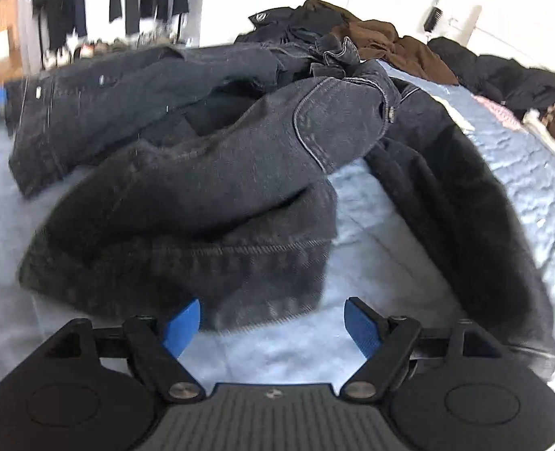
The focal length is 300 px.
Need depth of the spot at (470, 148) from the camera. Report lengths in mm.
288 mm.
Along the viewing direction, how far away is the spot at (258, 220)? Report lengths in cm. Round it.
17 cm.
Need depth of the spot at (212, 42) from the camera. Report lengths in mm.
1613 mm.
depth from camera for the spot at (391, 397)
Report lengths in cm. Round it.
5 cm.
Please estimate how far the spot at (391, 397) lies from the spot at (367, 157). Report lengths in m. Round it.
0.30 m.
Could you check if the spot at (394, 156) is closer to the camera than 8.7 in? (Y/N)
N.
